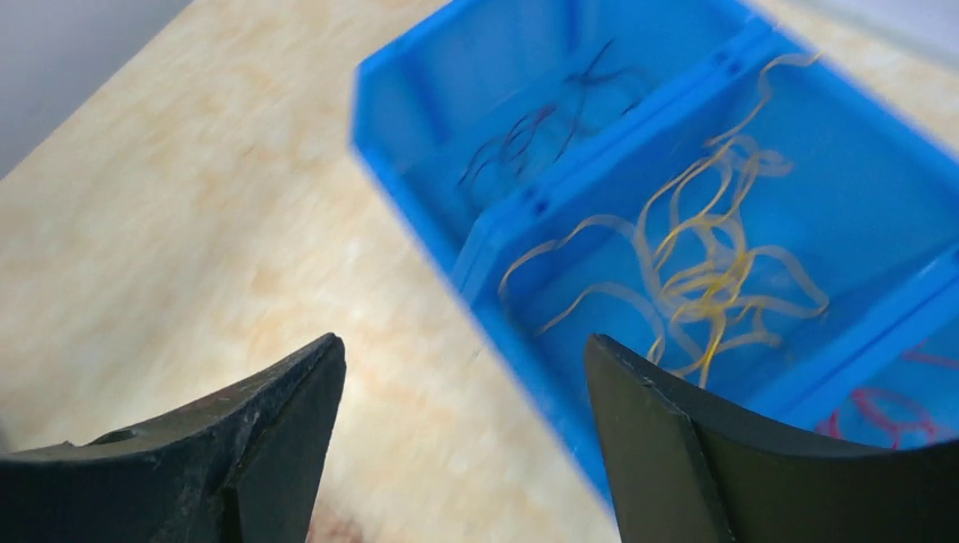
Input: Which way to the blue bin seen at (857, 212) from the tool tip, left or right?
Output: Right for the blue bin seen at (857, 212).
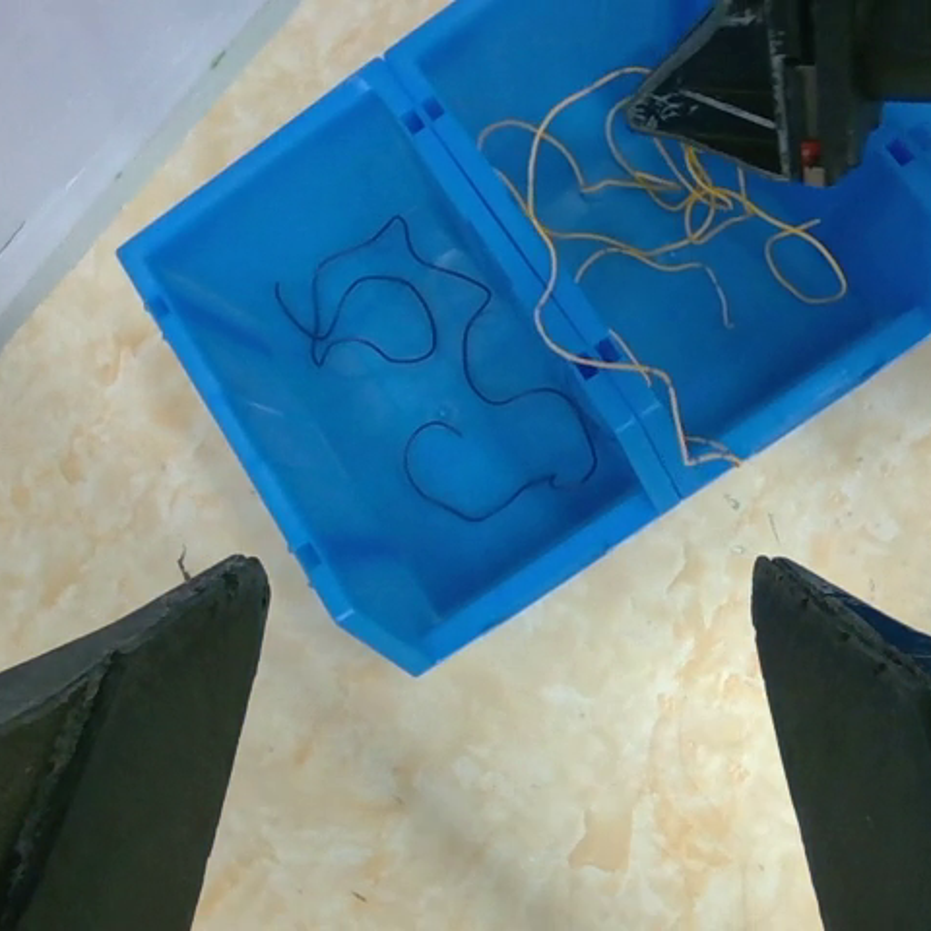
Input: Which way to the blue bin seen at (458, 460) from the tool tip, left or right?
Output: Left for the blue bin seen at (458, 460).
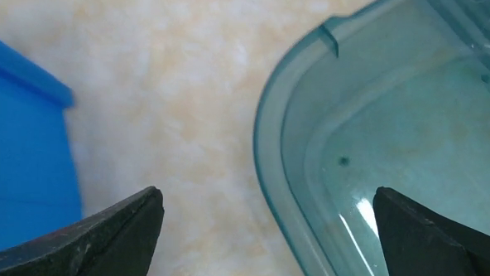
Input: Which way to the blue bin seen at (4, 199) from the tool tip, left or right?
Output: Left for the blue bin seen at (4, 199).
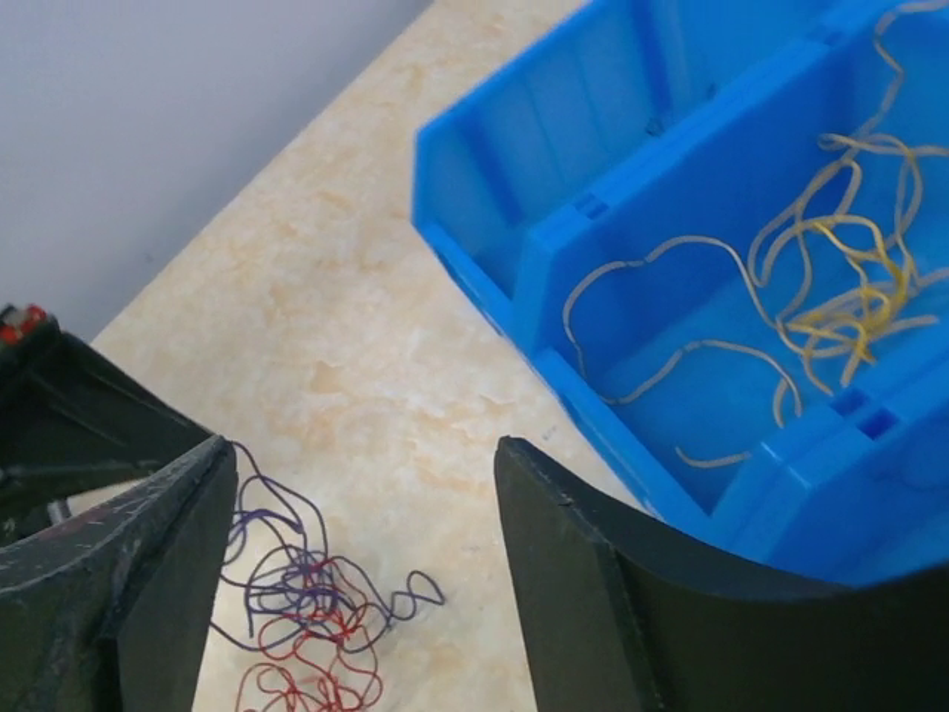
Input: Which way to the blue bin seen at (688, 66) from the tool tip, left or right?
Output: Right for the blue bin seen at (688, 66).
